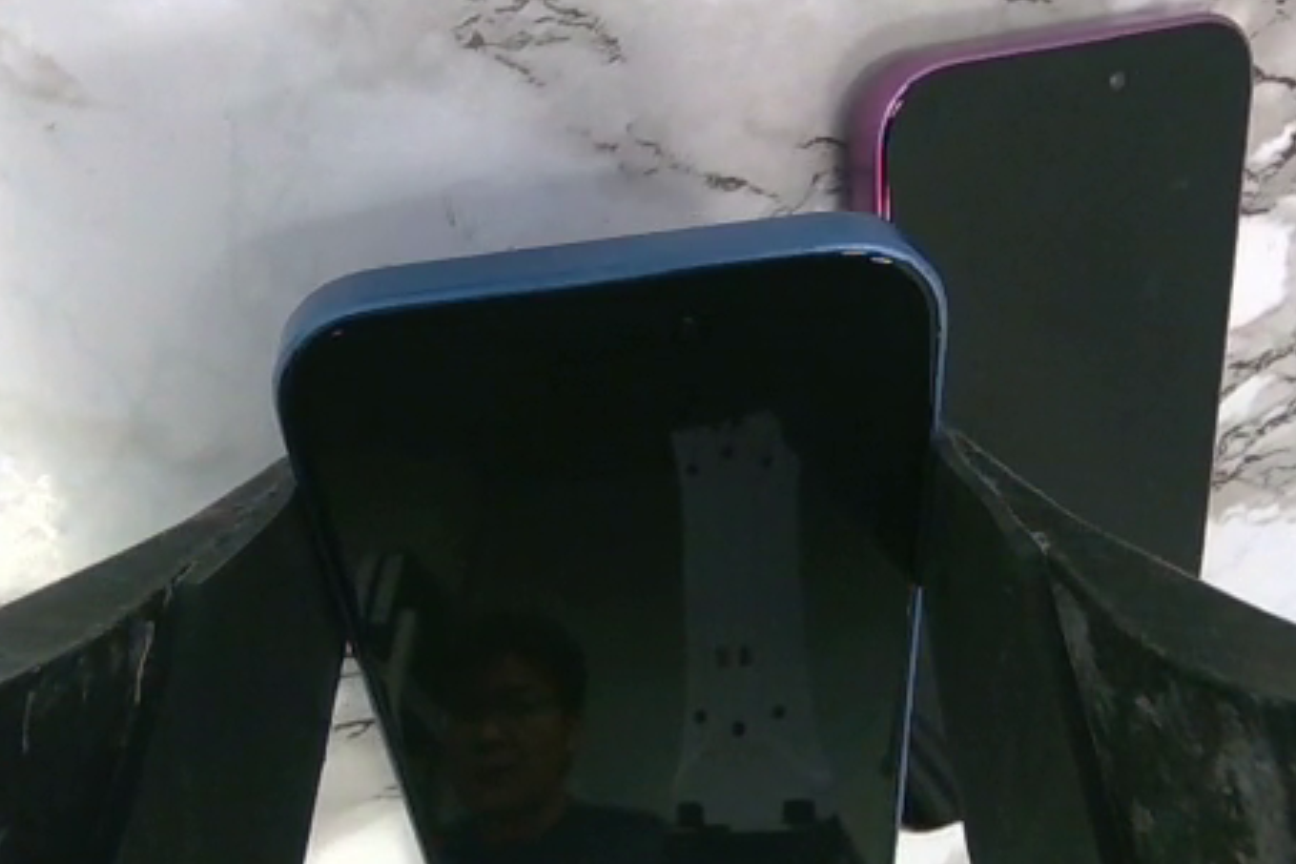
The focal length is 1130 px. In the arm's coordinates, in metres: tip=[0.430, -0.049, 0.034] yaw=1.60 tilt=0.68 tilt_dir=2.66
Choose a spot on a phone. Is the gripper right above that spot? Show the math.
Phone: at (610, 476)
Spot straight below the gripper: (639, 458)
Error right in the picture ≈ -0.008 m
Error up in the picture ≈ 0.005 m
Picture right, in the arm's axes = (cos(yaw), sin(yaw)) = (cos(1.60), sin(1.60)) = (-0.029, 1.000)
Picture up, in the arm's axes = (-sin(yaw), cos(yaw)) = (-1.000, -0.029)
Move = error right × picture right + error up × picture up = -0.008 × (-0.029, 1.000) + 0.005 × (-1.000, -0.029) = (-0.005, -0.008) m
New position = tip + move = (0.430, -0.049) + (-0.005, -0.008) = (0.425, -0.057) m
Length of the move = √((-0.005)² + (-0.008)²) = 0.009 m
Lined up (within 0.02 m)? 0.009 < 0.02, so yes
